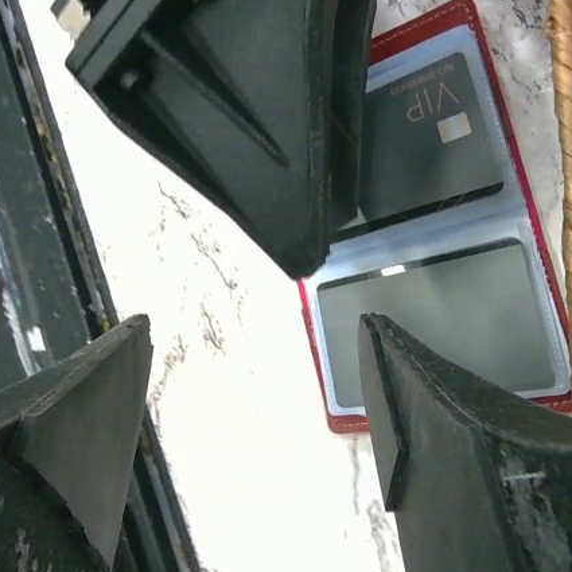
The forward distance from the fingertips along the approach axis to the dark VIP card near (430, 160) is 8 cm.
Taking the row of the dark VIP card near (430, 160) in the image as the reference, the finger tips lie below it.
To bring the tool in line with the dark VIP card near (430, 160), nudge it right.
